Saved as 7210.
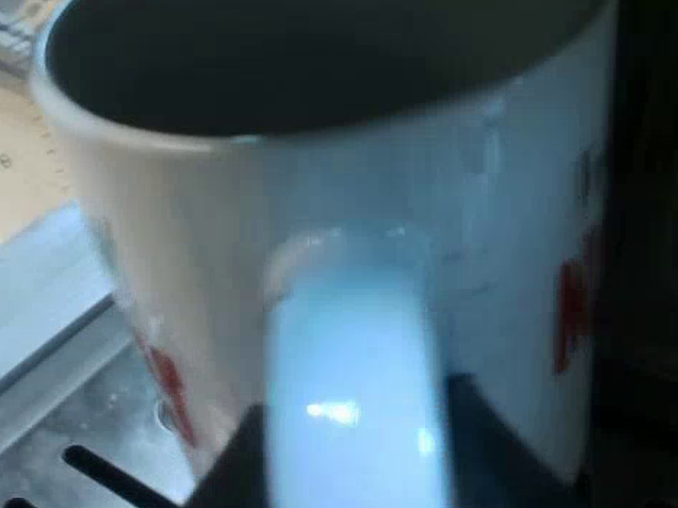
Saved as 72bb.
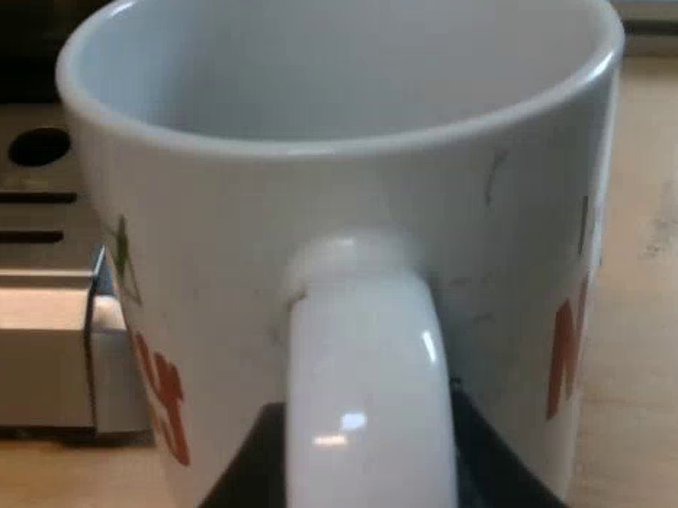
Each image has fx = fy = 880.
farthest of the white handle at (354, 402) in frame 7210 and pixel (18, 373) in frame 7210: pixel (18, 373) in frame 7210
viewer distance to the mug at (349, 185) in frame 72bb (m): 0.102
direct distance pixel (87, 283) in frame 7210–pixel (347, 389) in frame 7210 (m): 0.177
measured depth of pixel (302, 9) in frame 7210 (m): 0.162
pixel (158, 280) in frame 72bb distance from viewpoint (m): 0.121
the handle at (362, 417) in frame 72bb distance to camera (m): 0.085
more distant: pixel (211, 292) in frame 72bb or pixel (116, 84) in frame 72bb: pixel (116, 84) in frame 72bb
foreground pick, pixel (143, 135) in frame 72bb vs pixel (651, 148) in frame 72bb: pixel (143, 135) in frame 72bb
